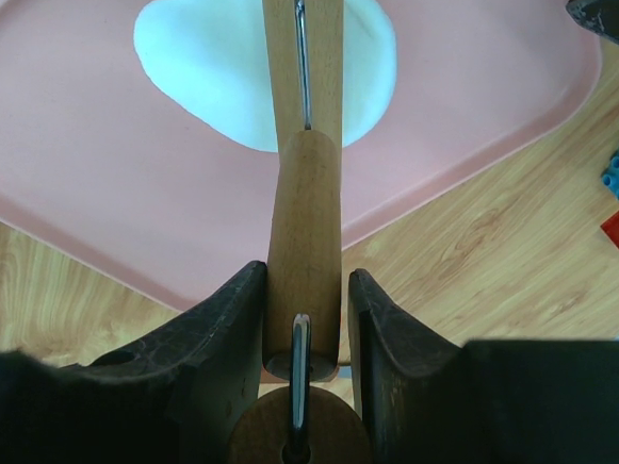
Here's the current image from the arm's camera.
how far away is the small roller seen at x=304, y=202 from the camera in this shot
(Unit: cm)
14.8 cm.
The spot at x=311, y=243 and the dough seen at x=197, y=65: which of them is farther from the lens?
The dough seen at x=197, y=65.
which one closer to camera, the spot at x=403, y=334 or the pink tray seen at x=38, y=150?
The spot at x=403, y=334.
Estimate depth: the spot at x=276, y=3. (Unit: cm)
15.7 cm.
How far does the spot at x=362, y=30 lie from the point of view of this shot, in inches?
7.7 in.
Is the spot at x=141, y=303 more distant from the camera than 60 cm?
No.
